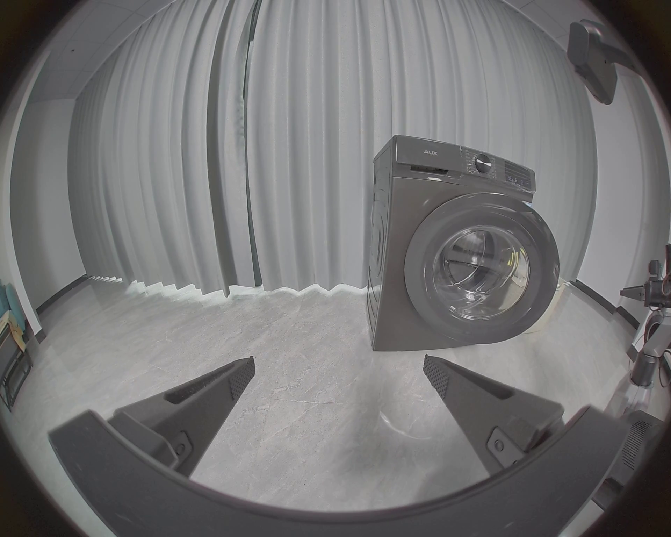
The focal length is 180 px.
* **depth order the point at (363, 411) vs the point at (190, 288) - farther:** point at (190, 288)
* **direct distance the point at (354, 350)–the point at (190, 288) (millimeters):** 1389
* **the point at (242, 272) z-depth (millimeters):** 1170
* **the point at (354, 350) depth (millimeters):** 793
